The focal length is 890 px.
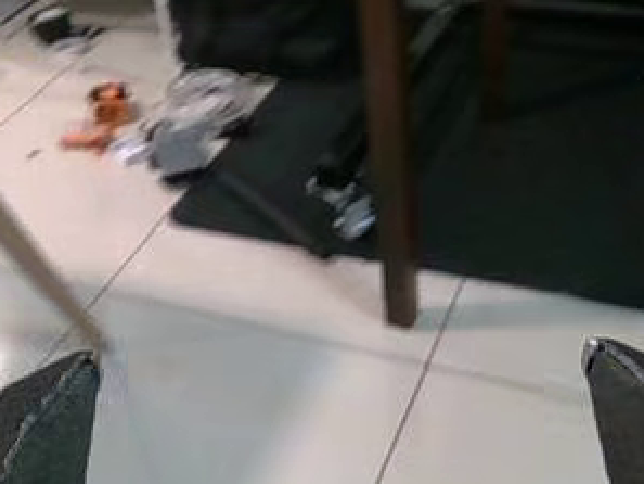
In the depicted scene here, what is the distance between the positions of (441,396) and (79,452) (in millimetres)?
1015

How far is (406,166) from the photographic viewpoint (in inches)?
40.53

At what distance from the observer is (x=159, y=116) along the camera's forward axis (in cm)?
170.5

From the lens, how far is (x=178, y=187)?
4.984 ft

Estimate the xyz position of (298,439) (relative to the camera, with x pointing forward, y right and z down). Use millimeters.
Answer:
(1065, -29, 238)

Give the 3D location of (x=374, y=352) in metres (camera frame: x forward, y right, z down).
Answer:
(1.159, 0.067, 0.144)

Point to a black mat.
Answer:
(612, 202)

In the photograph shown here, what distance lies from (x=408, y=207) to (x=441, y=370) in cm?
21.3

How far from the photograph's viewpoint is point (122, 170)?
1.583m

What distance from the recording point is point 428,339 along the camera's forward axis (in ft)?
3.817

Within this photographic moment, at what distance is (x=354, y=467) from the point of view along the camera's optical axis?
40.25 inches

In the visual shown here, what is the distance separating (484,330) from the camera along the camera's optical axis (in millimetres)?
1165

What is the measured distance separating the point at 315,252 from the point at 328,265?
29 mm

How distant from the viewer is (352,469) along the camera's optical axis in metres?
1.020
